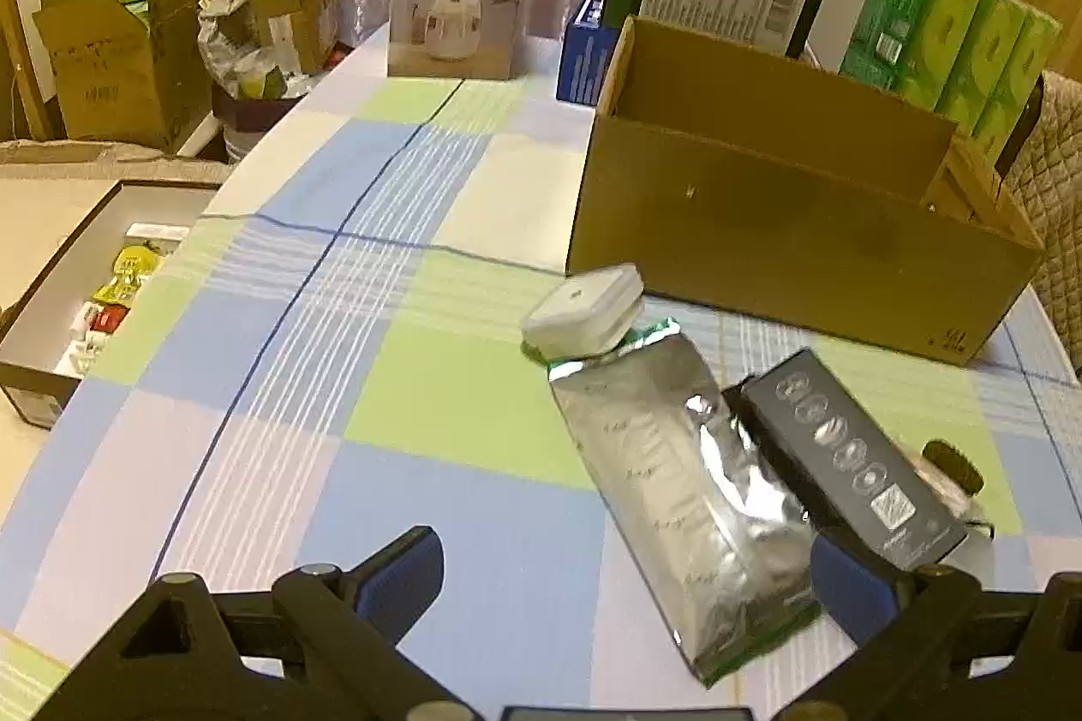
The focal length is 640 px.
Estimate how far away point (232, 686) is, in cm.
5.7
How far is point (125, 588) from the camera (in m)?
0.228
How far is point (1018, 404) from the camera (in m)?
0.467
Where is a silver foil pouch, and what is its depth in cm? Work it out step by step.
Pixel: (719, 539)
Edge pixels: (620, 530), (760, 459)
Size in pixels = sqrt((760 - 620)**2 + (530 - 459)**2) = 157 px
Real size ~ 7.7 cm
Distance = focal length * real size / size in pixels = 640 * 7.7 / 157 = 31.4 cm
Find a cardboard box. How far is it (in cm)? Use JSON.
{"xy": [762, 183], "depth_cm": 37.1}
